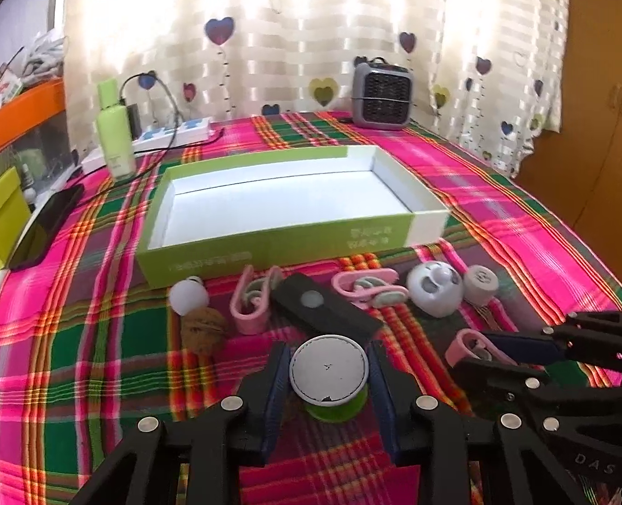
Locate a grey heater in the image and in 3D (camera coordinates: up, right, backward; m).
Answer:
(382,98), at (0.284, 0.124, -0.452)

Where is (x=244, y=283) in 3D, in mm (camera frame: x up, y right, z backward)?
(-19, -42, -174)

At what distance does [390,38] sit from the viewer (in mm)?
556

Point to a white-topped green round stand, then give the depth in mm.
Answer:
(329,369), 90 mm

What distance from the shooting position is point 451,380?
138mm

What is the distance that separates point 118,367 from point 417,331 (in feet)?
0.63

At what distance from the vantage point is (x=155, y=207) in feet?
0.71

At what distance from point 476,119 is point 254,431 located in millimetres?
1046

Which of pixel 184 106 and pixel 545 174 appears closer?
pixel 184 106

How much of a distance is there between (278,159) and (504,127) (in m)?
0.86

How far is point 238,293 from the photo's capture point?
0.546ft

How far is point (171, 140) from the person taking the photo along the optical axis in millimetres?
395

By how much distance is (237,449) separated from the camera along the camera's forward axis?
6.1 cm

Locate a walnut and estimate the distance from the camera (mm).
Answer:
(202, 328), 141 mm

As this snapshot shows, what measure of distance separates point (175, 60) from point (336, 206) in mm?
512

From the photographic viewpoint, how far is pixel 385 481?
0.10 m

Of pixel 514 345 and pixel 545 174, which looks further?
pixel 545 174

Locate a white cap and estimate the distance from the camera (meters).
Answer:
[481,282], 0.175 meters

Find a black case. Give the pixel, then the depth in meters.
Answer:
(323, 310), 0.153 meters

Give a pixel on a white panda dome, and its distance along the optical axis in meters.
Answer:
[435,289], 0.171 meters

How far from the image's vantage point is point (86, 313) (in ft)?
0.55

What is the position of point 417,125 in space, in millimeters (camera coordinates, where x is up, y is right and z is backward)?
(292, 235, -567)

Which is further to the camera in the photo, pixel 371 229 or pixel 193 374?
pixel 371 229
